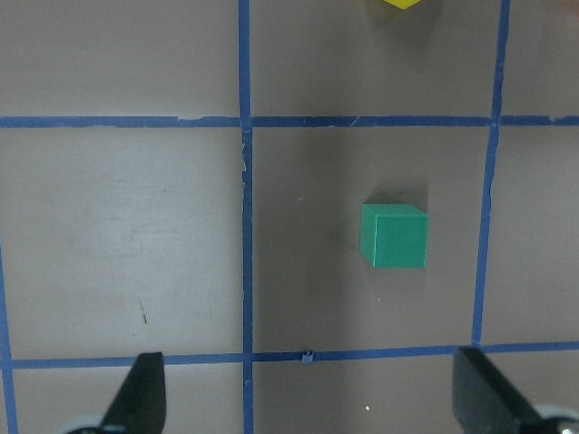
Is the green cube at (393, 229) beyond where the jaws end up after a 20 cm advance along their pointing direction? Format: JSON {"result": true}
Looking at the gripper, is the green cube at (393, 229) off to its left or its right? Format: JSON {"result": "right"}
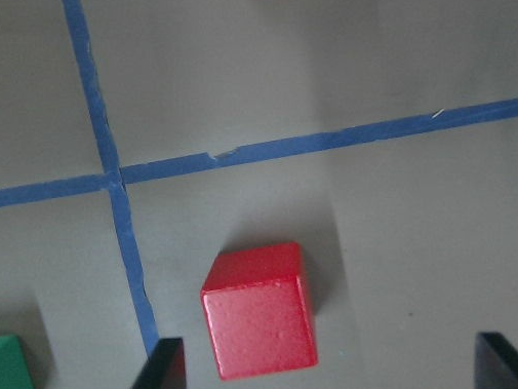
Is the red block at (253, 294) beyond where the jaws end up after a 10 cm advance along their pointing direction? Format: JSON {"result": false}
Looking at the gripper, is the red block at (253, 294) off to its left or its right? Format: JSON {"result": "left"}
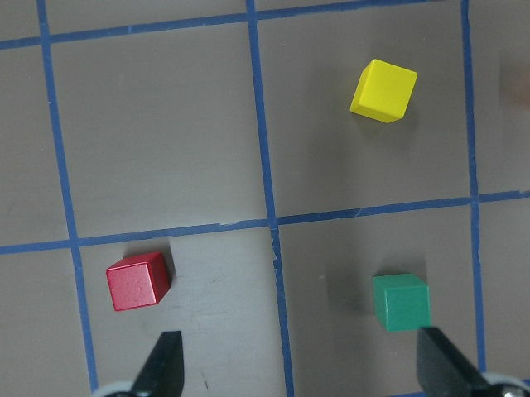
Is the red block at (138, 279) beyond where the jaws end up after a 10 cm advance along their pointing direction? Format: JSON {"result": true}
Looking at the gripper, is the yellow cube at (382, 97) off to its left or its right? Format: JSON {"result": "right"}
